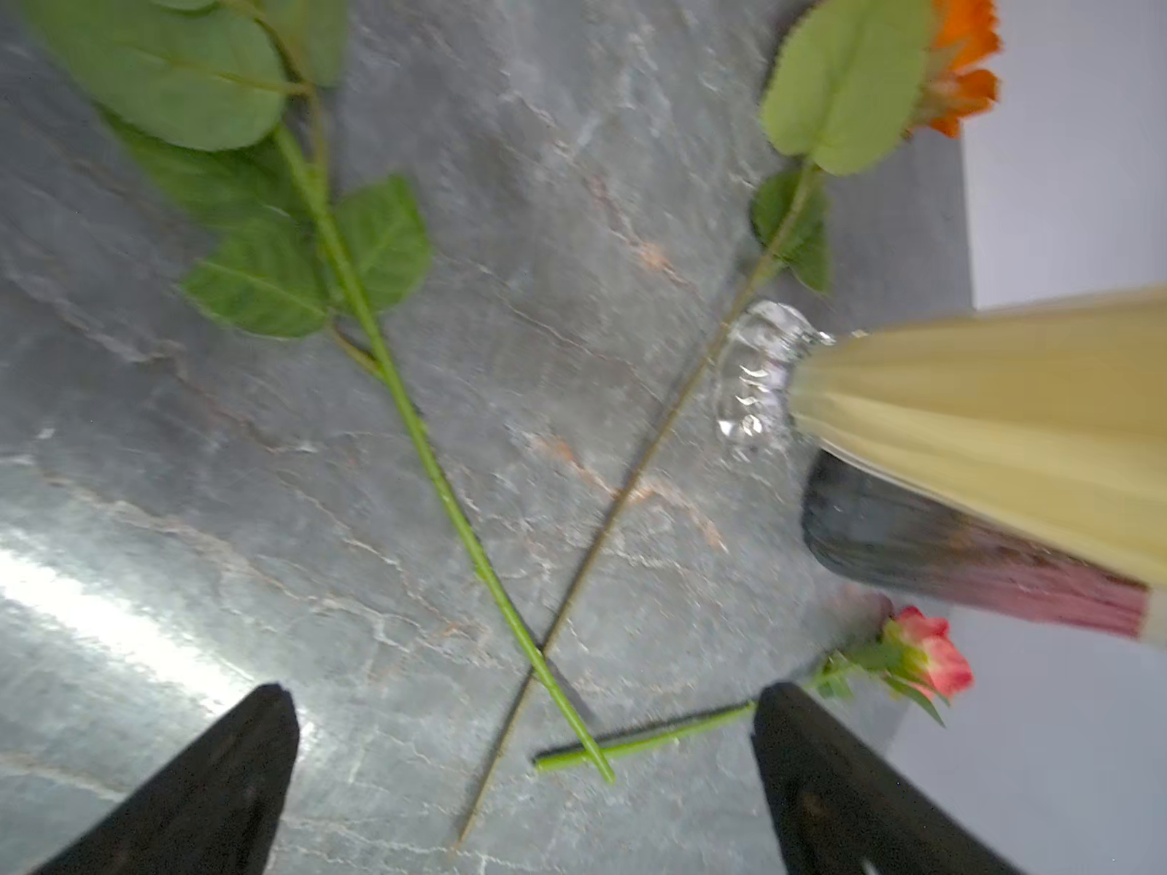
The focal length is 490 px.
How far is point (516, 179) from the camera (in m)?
0.193
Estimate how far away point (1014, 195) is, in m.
0.449
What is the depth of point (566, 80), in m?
0.198
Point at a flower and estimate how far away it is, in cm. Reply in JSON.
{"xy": [936, 663], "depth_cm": 45.8}
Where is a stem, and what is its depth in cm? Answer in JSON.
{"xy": [313, 192], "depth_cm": 14.6}
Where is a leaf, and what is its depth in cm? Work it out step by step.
Location: (848, 71)
Edge pixels: (780, 51), (917, 99)
Apparent span = sqrt((917 - 780)^2 + (99 - 51)^2) = 145 px
Real span ≈ 7.0 cm
Depth = focal length * real span / apparent span = 490 * 7.0 / 145 = 23.7 cm
